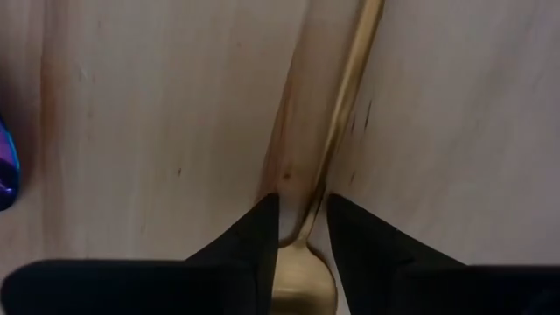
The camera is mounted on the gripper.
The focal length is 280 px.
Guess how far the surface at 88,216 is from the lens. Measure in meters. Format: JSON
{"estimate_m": 0.095}
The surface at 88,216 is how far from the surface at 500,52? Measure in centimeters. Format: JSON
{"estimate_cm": 14.5}
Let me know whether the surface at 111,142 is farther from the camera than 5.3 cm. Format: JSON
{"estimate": true}
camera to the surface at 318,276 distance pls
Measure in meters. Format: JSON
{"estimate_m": 0.107}
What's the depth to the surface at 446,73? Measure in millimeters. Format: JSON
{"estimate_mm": 90}
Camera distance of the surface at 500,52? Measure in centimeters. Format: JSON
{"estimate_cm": 8.9}
